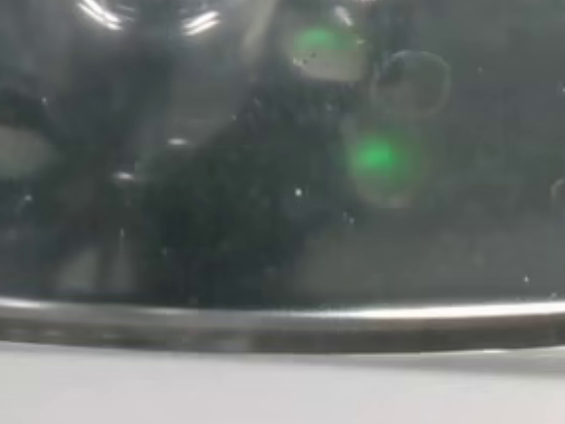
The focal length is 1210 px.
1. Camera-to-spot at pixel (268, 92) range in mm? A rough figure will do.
Looking through the camera, the spot at pixel (268, 92) is about 189 millimeters away.
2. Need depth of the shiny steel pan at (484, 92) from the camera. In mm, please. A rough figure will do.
The image puts the shiny steel pan at (484, 92) at a depth of 194 millimeters.
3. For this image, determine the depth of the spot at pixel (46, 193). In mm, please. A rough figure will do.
The camera is separated from the spot at pixel (46, 193) by 180 millimeters.
